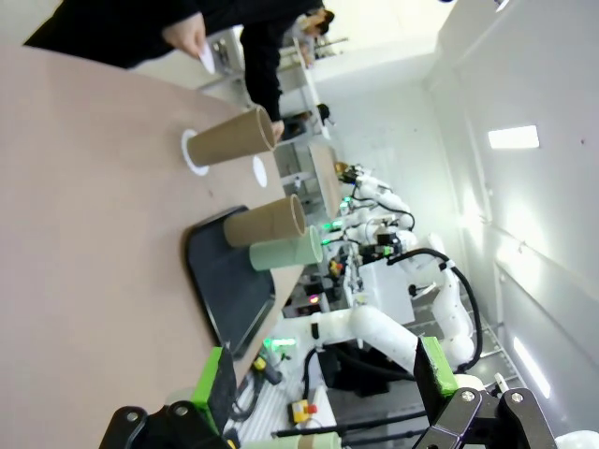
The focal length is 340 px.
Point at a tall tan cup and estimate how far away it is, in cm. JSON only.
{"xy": [244, 136], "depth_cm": 59.1}
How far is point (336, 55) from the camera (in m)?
3.62
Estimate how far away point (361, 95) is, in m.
5.07
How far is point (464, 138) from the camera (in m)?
3.89
